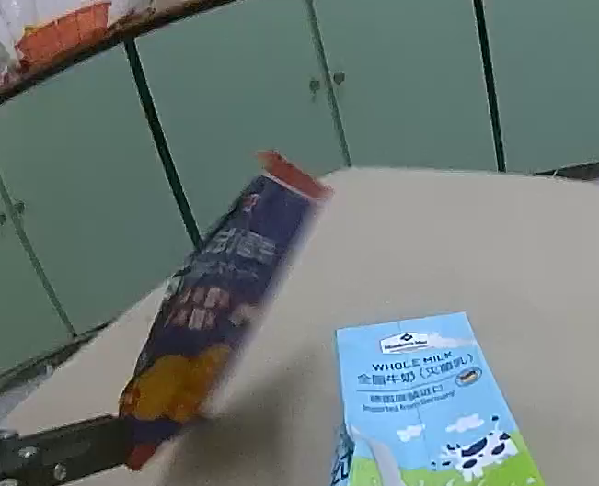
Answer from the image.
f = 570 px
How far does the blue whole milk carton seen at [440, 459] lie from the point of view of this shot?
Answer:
0.4 ft
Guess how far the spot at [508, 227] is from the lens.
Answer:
1.1 ft
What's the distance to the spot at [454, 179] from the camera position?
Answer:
1.5 ft
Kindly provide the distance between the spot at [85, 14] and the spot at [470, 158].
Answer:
3.6 ft
